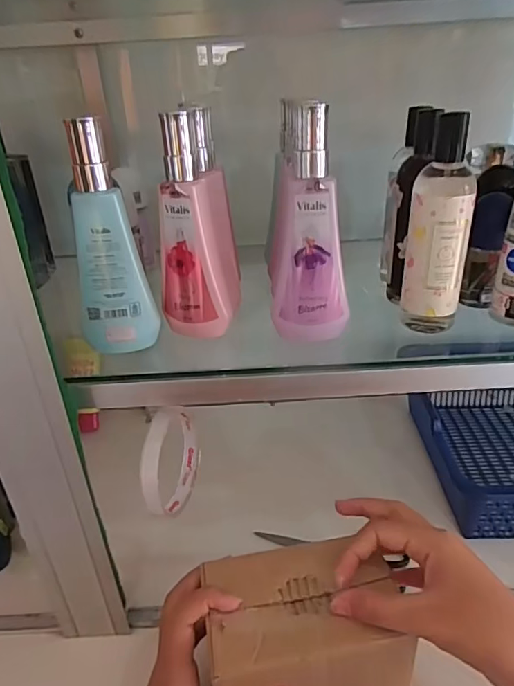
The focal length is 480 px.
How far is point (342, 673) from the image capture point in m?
0.304

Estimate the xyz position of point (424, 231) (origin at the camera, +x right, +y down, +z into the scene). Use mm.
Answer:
(115, -76, 335)

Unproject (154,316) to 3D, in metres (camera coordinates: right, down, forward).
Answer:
(-0.077, -0.020, 0.360)

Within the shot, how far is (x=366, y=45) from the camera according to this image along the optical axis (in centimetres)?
53.5

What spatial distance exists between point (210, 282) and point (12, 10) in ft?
1.070

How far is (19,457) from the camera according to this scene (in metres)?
0.328

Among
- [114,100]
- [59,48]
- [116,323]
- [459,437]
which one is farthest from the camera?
[459,437]

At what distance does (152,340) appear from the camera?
0.364 m

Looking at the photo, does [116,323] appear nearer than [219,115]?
Yes

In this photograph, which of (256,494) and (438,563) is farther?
(256,494)

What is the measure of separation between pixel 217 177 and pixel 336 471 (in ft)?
1.292

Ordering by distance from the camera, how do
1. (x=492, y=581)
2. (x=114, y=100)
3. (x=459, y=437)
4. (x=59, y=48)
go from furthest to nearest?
(x=459, y=437) > (x=114, y=100) > (x=59, y=48) > (x=492, y=581)

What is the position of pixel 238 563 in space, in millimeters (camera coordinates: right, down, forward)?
(-14, 162, 356)

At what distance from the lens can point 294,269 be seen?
1.111 ft

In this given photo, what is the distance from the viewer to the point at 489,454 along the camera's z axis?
0.604 meters

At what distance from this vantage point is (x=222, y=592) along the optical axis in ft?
1.055

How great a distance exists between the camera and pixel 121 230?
0.322 m

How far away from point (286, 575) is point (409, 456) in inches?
12.47

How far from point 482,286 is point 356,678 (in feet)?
0.994

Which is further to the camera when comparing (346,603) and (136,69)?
(136,69)

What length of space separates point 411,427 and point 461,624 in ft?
1.265

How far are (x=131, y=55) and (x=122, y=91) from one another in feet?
0.116

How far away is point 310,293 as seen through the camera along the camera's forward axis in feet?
1.127
